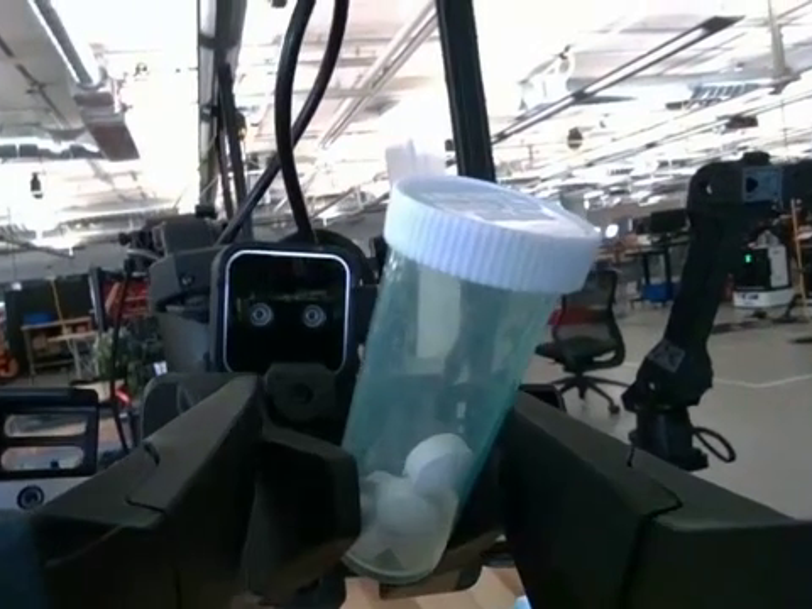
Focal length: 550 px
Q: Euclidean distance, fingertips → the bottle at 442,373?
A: approx. 1.4 inches
